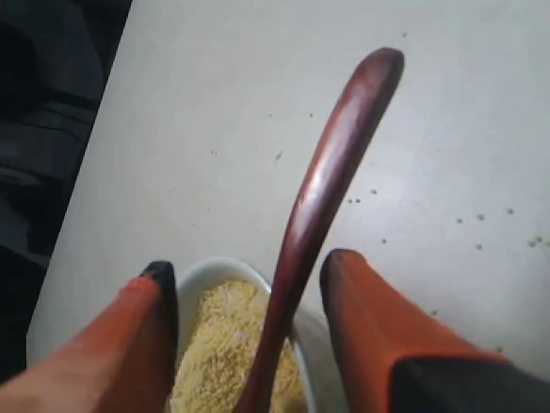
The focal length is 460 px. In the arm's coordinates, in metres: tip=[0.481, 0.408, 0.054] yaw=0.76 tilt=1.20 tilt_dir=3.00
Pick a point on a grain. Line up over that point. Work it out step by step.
Grain: pixel (216, 361)
Spot straight below the gripper: (433, 323)
Offset right in the picture ~ -0.063 m
Offset up in the picture ~ -0.011 m
Picture right, in the arm's axes = (cos(yaw), sin(yaw)) = (cos(0.76), sin(0.76)) = (0.725, 0.689)
Picture up, in the arm's axes = (-sin(yaw), cos(yaw)) = (-0.689, 0.725)
Move = offset right * picture right + offset up * picture up = -0.063 * (0.725, 0.689) + (-0.011) * (-0.689, 0.725) = (-0.038, -0.051) m
Target = tip + move = (0.481, 0.408) + (-0.038, -0.051) = (0.443, 0.357) m
Distance to move = sqrt((-0.038)**2 + (-0.051)**2) = 0.064 m
Already lined up (within 0.02 m)? 0.064 >= 0.02, so no
